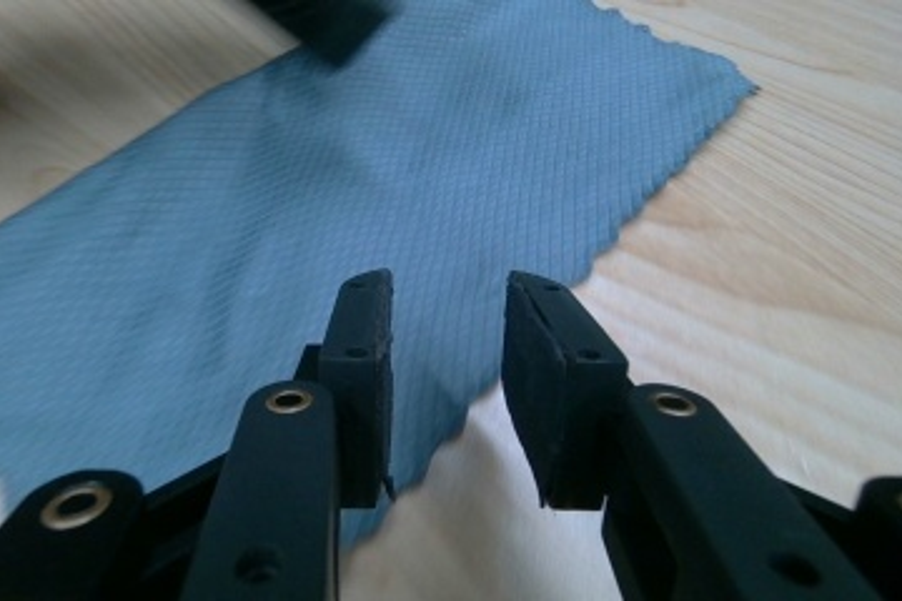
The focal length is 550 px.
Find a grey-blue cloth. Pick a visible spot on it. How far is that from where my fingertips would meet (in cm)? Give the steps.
Where the fingertips would meet: pixel (448, 332), depth ≈ 11.2 cm
Grey-blue cloth: pixel (454, 164), depth ≈ 16.6 cm
Ahead = object depth − fingertip depth = 16.6 − 11.2 = 5.4 cm
Right of the fingertips ≈ 0.6 cm
Down from the fingertips ≈ -4.8 cm
Straight-line distance = √(ahead² + right² + down²) = √(5.4² + 0.6² + (-4.8)²) = 7.2 cm
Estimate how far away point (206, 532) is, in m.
0.050
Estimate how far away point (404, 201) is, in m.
0.157
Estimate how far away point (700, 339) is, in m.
0.134
